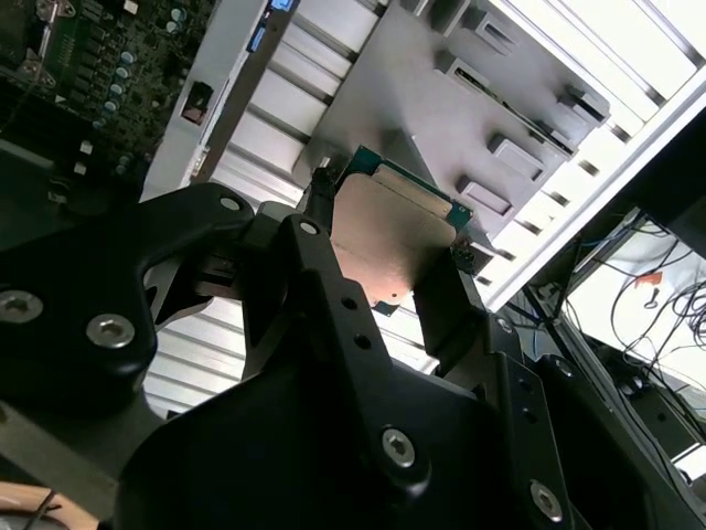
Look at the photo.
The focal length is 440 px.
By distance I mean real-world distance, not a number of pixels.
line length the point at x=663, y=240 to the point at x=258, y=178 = 57.2 in
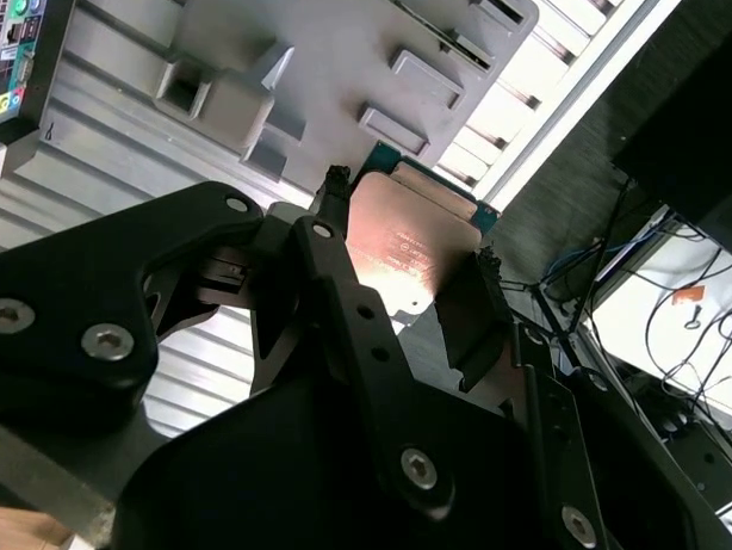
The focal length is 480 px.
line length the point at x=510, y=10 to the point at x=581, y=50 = 3.1 in
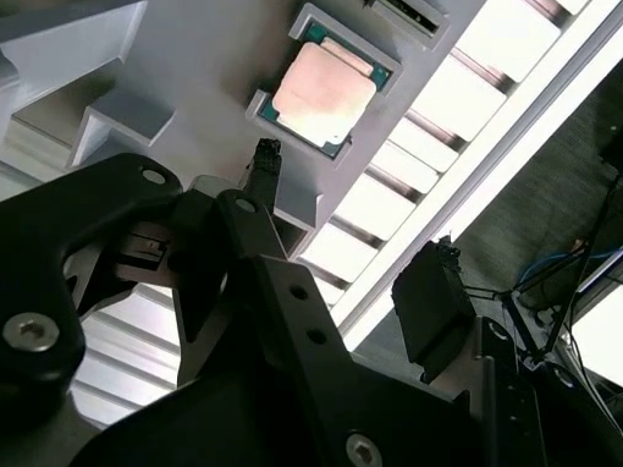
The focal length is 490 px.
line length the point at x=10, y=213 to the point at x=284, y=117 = 7.5 in
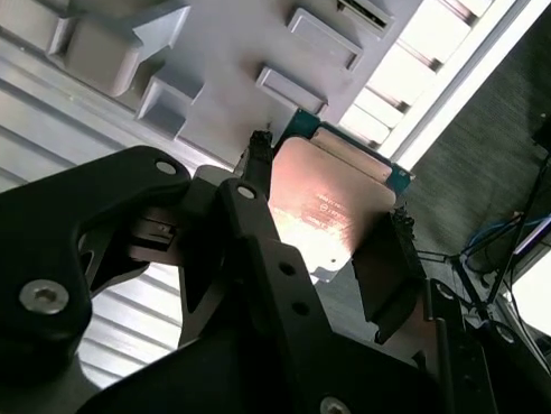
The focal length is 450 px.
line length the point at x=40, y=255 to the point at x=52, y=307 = 0.4 in
